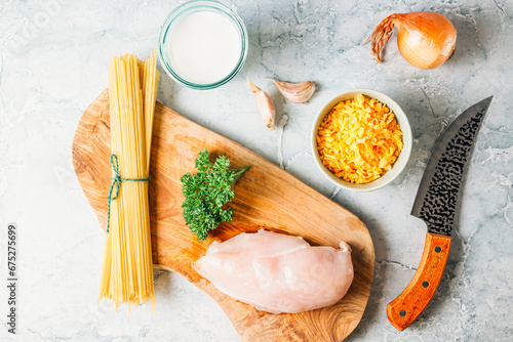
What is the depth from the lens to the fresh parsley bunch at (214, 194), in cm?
76.2
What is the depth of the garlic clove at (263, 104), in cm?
79.4
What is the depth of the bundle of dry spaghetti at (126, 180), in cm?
77.9
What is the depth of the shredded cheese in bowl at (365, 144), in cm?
75.9
